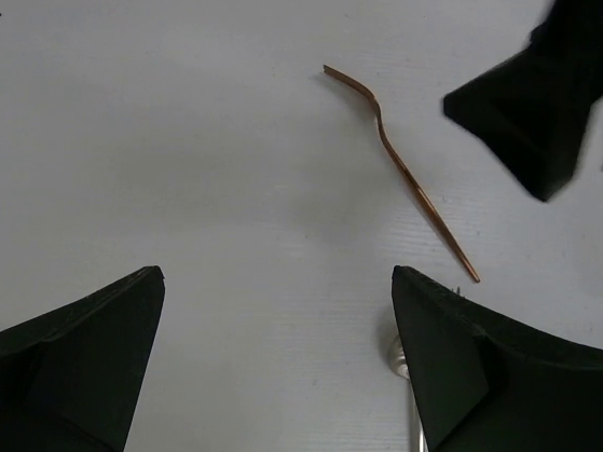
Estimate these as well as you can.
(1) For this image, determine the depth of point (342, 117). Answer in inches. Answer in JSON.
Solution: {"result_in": 13.7}
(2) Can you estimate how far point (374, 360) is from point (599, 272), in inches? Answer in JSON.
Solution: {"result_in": 8.6}
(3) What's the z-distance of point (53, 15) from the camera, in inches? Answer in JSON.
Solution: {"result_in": 12.5}
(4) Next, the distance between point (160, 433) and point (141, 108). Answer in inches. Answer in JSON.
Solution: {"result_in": 9.4}
